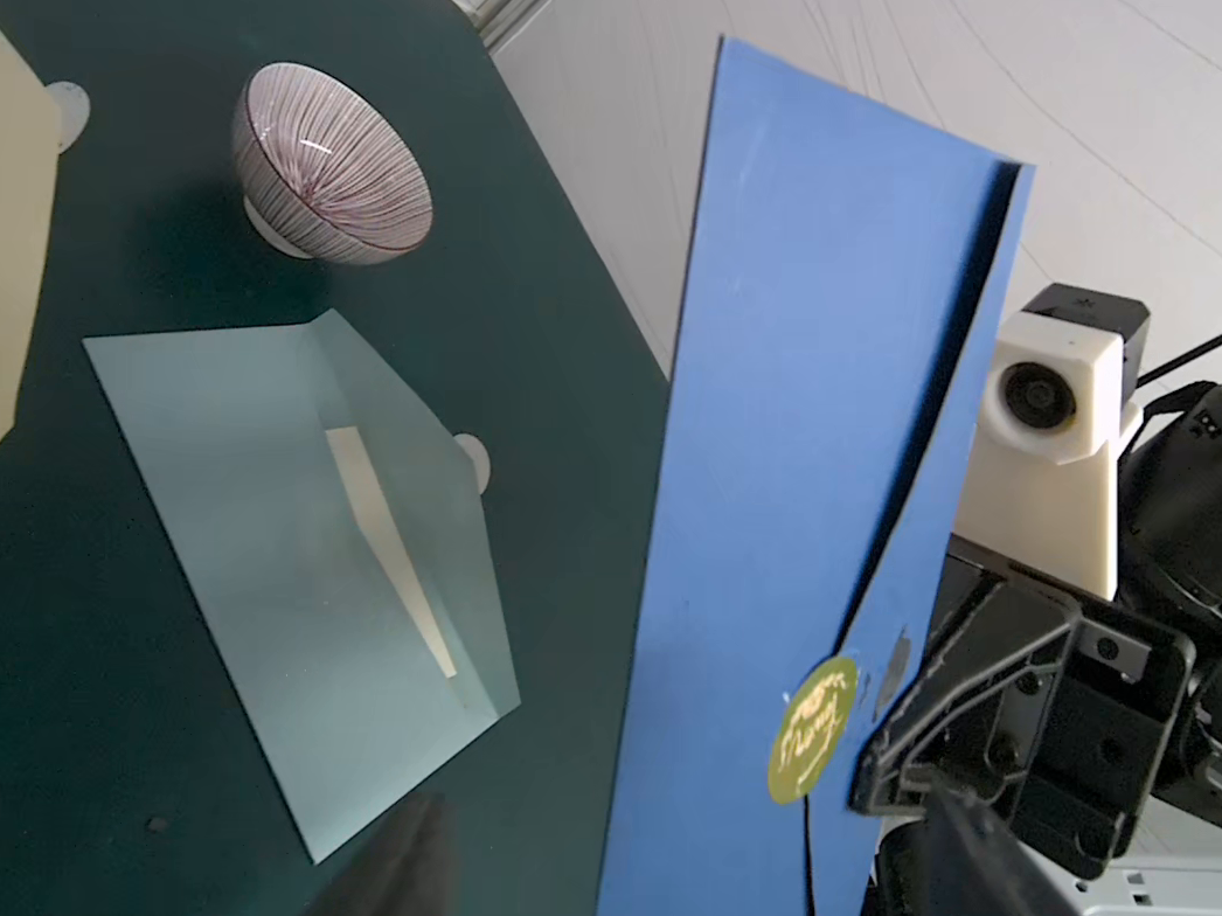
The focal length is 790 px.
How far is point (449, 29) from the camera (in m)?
0.710
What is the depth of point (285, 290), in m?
0.434
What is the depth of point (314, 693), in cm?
33.5
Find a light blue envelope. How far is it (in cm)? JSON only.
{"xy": [352, 610], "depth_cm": 36.5}
